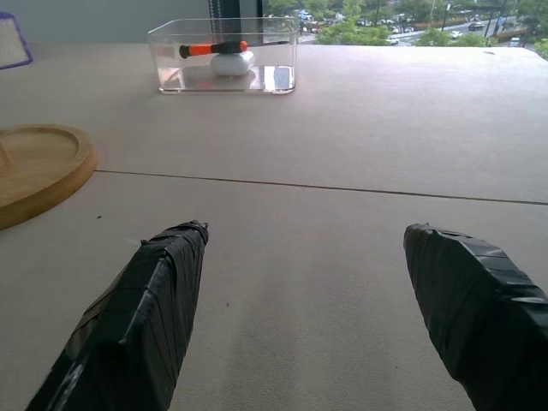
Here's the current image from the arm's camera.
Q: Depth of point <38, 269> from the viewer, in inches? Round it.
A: 6 in
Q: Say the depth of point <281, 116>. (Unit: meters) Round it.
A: 0.31 m
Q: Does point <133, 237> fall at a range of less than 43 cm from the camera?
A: yes
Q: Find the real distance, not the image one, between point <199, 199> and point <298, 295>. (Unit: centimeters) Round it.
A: 9 cm
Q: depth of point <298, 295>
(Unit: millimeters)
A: 149 mm
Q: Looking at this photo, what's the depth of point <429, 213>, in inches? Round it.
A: 8 in
